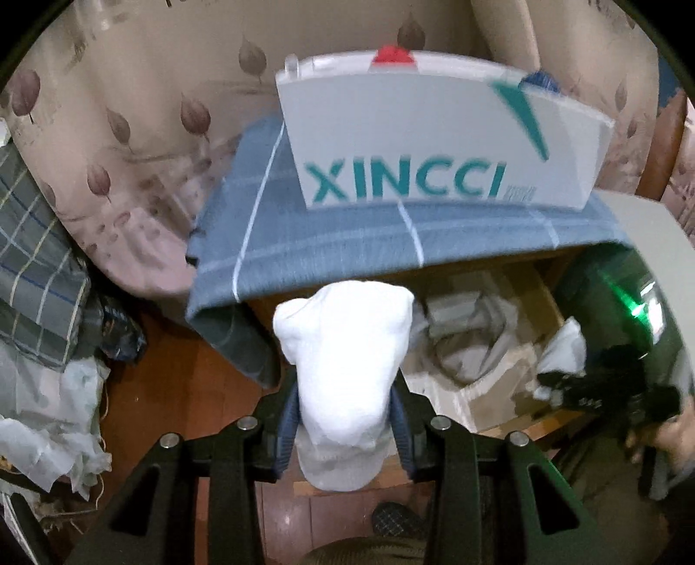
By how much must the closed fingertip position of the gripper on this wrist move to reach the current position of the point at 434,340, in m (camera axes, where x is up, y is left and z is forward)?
(-0.022, -0.125, 0.217)

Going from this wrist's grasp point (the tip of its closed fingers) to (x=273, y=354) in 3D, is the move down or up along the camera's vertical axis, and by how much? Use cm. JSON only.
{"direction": "down", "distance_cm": 5.1}

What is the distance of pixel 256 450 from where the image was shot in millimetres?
67

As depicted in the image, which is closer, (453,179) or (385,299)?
(385,299)

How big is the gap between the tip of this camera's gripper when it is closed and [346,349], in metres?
0.043

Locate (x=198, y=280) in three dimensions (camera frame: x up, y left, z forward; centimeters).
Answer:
(1.4, 11.2, 18.7)

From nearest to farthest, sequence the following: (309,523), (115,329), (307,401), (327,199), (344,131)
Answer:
1. (307,401)
2. (344,131)
3. (327,199)
4. (309,523)
5. (115,329)

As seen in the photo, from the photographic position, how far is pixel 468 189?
7.67 inches

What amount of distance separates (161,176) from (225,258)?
40.1 centimetres

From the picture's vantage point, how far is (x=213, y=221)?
22.9 centimetres

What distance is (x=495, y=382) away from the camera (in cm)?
32.7

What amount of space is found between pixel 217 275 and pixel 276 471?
0.520 ft

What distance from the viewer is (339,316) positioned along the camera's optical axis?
94 mm

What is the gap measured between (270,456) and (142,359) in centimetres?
95.4

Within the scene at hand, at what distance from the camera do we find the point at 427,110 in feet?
0.463

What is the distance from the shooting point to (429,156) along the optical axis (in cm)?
17.3

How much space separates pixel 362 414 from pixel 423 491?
0.554 metres

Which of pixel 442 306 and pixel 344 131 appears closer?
pixel 344 131

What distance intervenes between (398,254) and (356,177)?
0.074 m

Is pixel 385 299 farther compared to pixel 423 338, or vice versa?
pixel 423 338

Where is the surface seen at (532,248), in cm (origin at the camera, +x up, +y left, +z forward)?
(4.0, -15.0, 17.0)

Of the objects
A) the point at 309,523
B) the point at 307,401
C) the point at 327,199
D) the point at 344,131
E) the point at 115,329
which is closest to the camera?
the point at 307,401

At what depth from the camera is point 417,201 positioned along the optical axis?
0.687ft

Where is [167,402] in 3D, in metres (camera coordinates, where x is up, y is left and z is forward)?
(-0.309, 0.524, 0.628)

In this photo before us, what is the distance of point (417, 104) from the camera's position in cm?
13.8

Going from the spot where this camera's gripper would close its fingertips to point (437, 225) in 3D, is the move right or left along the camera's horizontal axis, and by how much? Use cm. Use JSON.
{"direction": "right", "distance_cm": 7.0}

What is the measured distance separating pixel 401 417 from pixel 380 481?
150 mm
